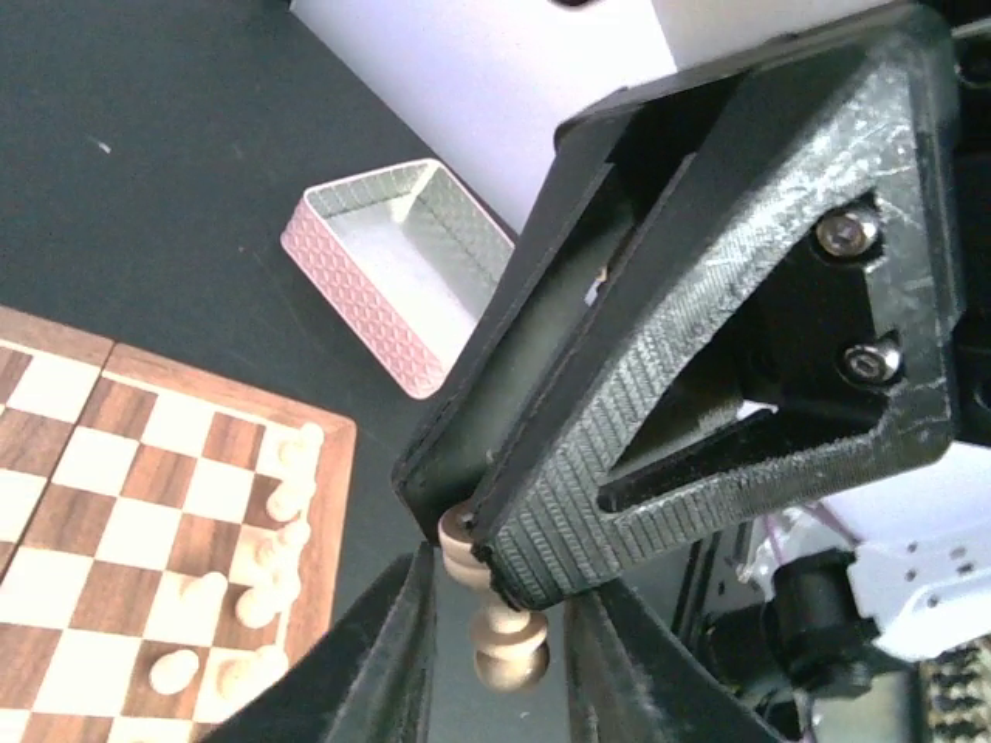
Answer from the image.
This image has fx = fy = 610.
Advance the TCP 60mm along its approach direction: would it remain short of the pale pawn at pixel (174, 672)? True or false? True.
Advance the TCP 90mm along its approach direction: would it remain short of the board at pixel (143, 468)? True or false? True.
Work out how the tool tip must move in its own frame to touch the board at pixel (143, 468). Shift 182mm left, 102mm down and 179mm forward.
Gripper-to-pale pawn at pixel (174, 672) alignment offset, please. Shift it 144mm left and 160mm down.
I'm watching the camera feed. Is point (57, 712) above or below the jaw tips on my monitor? Point (57, 712) appears below the jaw tips in the frame.
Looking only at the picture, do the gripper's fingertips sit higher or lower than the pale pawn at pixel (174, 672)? In the picture, the gripper's fingertips appear higher than the pale pawn at pixel (174, 672).
